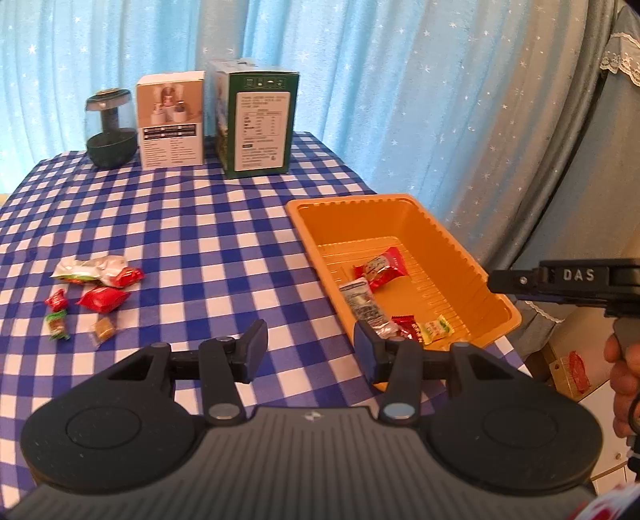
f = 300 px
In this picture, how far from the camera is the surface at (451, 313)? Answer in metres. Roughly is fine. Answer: About 0.37 metres
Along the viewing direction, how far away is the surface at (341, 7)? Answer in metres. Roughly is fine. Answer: About 0.57 metres
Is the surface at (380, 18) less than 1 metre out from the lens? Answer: Yes
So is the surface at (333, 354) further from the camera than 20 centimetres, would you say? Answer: Yes
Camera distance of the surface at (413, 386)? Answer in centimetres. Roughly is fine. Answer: About 7 centimetres
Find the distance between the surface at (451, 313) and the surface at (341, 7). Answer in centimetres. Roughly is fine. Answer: About 74 centimetres
